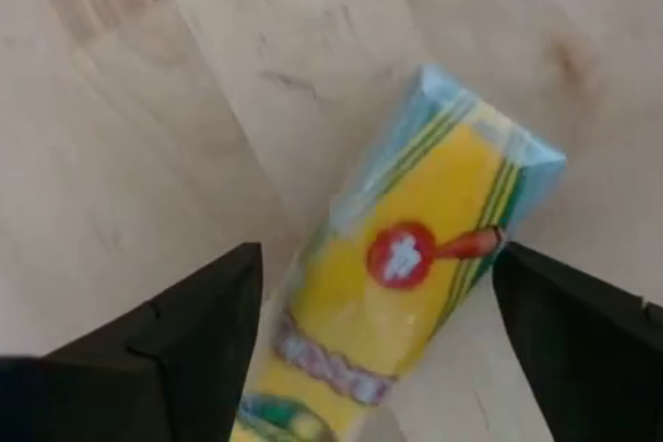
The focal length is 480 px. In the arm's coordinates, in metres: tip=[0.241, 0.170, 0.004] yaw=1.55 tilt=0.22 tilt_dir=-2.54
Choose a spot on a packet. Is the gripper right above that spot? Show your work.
Packet: at (411, 265)
Where the gripper would land: (379, 259)
Offset right in the image ~ 0.006 m
Offset up in the image ~ 0.005 m
Image right, in the arm's axes = (cos(yaw), sin(yaw)) = (cos(1.55), sin(1.55)) = (0.021, 1.000)
Image up, in the arm's axes = (-sin(yaw), cos(yaw)) = (-1.000, 0.021)
Move = offset right * image right + offset up * image up = 0.006 * (0.021, 1.000) + 0.005 * (-1.000, 0.021) = (-0.005, 0.006) m
New position = tip + move = (0.241, 0.170) + (-0.005, 0.006) = (0.236, 0.176) m
Distance to move = sqrt((-0.005)**2 + 0.006**2) = 0.008 m
Lined up (within 0.02 m)? 0.008 < 0.02, so yes
